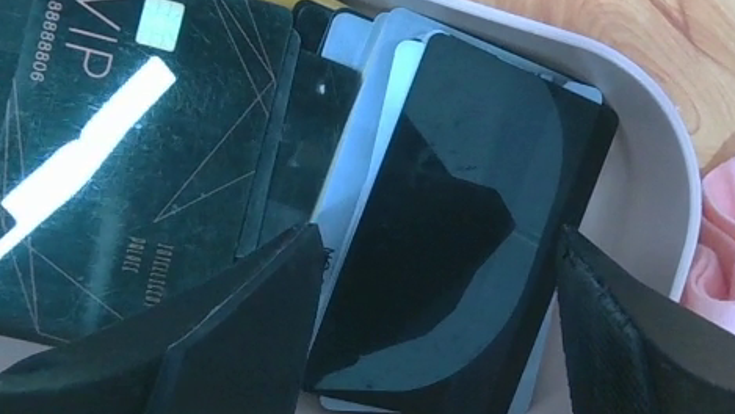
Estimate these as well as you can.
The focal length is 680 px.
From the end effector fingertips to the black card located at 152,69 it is 7.2 centimeters.
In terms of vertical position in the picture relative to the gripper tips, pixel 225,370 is further down.
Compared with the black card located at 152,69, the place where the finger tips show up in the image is lower.
